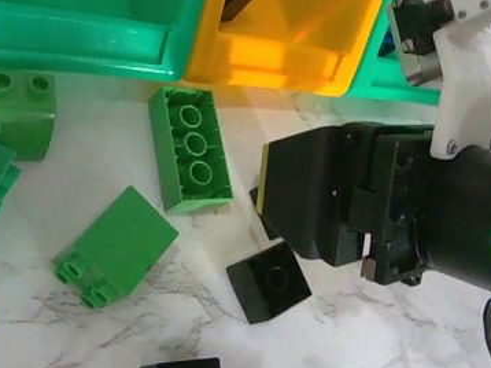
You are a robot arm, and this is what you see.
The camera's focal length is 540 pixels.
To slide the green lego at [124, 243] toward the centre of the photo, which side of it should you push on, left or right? left
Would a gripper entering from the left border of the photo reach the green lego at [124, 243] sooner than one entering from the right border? yes
